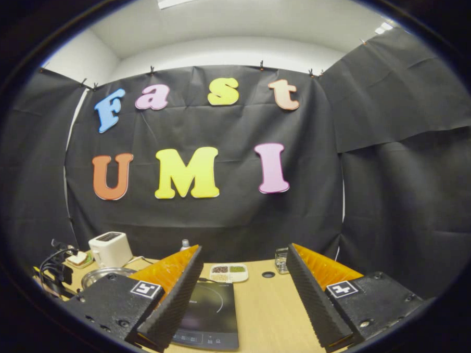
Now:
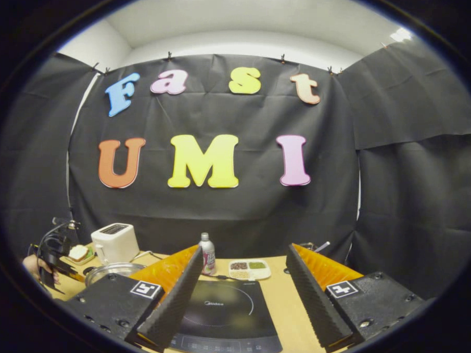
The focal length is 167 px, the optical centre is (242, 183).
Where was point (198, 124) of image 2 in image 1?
[180, 138]
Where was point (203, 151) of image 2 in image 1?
[186, 164]
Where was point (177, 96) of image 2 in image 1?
[160, 112]
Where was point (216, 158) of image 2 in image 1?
[198, 170]
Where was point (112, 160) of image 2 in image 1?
[105, 175]
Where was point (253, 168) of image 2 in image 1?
[233, 177]
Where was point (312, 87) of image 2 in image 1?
[290, 92]
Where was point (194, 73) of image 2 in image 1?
[175, 87]
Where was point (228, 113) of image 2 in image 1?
[208, 125]
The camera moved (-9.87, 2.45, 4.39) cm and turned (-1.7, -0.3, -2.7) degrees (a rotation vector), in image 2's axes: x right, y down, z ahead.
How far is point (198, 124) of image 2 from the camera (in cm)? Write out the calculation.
In image 1: (180, 138)
Lens distortion: too large to triangulate
Depth by eye ≈ 82.4 cm
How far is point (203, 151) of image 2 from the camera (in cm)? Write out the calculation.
In image 1: (186, 164)
Lens distortion: too large to triangulate
Depth by eye ≈ 83.0 cm
